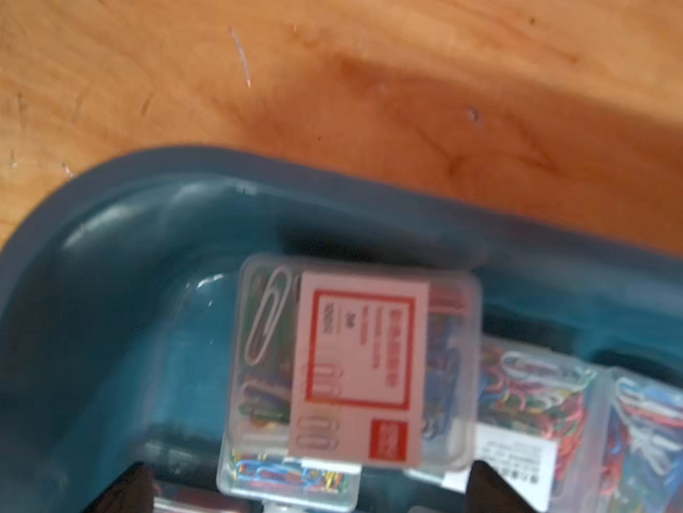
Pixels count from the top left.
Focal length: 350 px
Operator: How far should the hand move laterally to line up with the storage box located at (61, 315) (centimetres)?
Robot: left by 6.4 centimetres
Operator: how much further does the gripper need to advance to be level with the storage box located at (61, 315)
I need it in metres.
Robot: ~0.015 metres
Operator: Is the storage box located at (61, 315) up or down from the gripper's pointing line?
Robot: up
